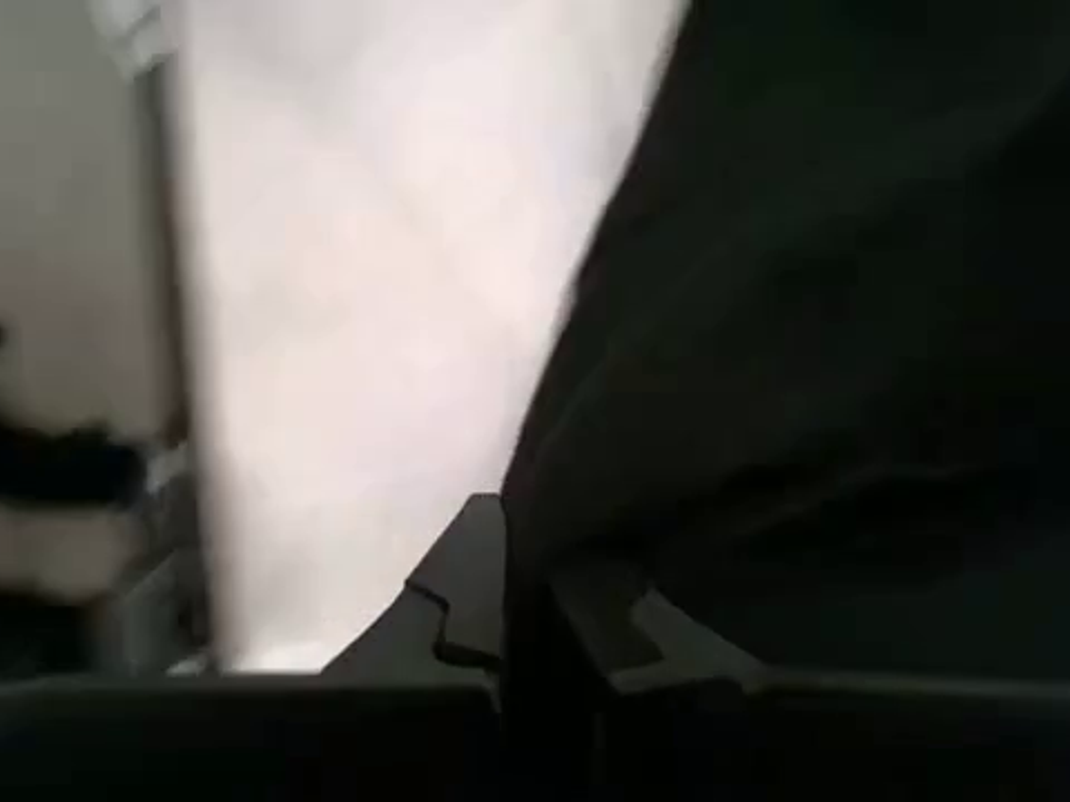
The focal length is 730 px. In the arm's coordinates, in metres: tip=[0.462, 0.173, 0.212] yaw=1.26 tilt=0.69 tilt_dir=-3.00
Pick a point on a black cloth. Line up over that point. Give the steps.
Black cloth: at (551, 524)
Where the gripper would land: (629, 568)
Error right in the image ≈ 0.010 m, ignoring height (the point only appears left of the landing spot because of the viewpoint)
Error up in the image ≈ -0.001 m
Image right, in the arm's axes = (cos(yaw), sin(yaw)) = (cos(1.26), sin(1.26)) = (0.306, 0.952)
Image up, in the arm's axes = (-sin(yaw), cos(yaw)) = (-0.952, 0.306)
Move = error right * image right + error up * image up = 0.010 * (0.306, 0.952) + (-0.001) * (-0.952, 0.306) = (0.004, 0.009) m
Goal = tip + move = (0.462, 0.173) + (0.004, 0.009) = (0.466, 0.182) m
Distance to move = sqrt(0.004^2 + 0.009^2) = 0.010 m
Lined up before moving (within 0.02 m)? 0.010 < 0.02, so yes
